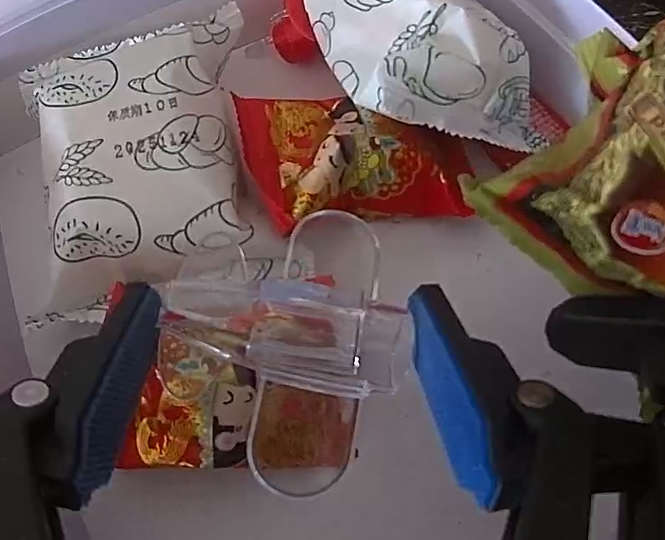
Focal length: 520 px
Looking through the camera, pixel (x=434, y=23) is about 126 mm away.
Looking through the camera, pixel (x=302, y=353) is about 125 mm away.
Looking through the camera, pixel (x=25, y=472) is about 59 mm away.
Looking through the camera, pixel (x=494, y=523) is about 137 mm away.
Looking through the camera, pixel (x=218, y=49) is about 158 mm away.
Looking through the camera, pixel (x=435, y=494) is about 141 mm away.
